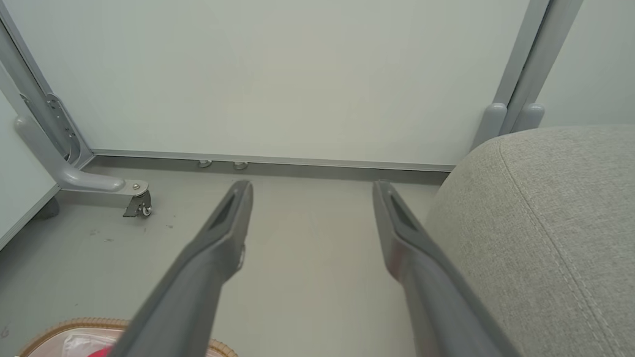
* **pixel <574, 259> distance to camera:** 22.1 cm
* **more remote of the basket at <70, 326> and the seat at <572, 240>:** The basket
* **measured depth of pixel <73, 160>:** 71.5 cm
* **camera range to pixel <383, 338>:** 49.4 cm
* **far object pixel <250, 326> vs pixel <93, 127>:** Pixel <93, 127>
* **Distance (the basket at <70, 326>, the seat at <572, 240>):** 53.2 cm
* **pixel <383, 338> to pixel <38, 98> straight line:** 86.1 cm
